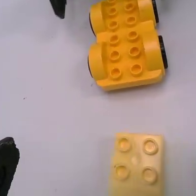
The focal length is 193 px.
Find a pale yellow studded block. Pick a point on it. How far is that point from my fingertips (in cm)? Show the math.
Where the fingertips would meet: pixel (109, 149), depth: about 9.5 cm
Pale yellow studded block: pixel (136, 172), depth: about 11.5 cm
Ahead = object depth - fingertip depth = 11.5 - 9.5 = 2.0 cm
Right of the fingertips: about 1.6 cm
Down from the fingertips: about 2.1 cm
Distance = sqrt(ahead^2 + right^2 + down^2) = sqrt(2.0^2 + 1.6^2 + 2.1^2) = 3.3 cm
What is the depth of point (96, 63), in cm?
14.9
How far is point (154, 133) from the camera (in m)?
0.142
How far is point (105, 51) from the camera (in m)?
0.159
